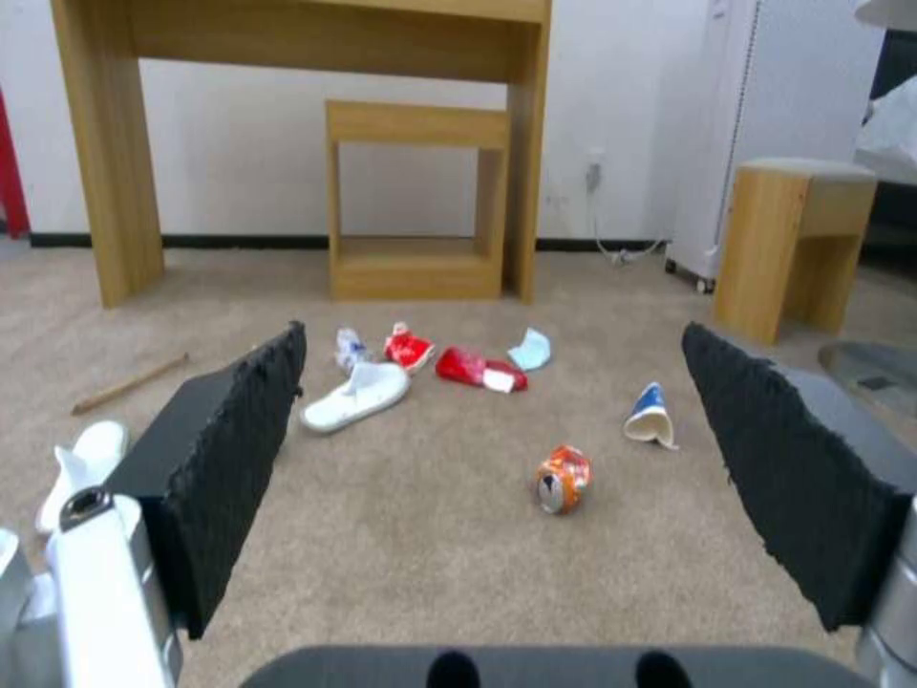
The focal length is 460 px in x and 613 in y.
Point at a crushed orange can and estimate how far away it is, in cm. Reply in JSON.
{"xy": [564, 478], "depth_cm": 75.7}
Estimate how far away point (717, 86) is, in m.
1.70
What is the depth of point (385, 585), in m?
0.63
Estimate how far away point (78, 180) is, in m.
1.80
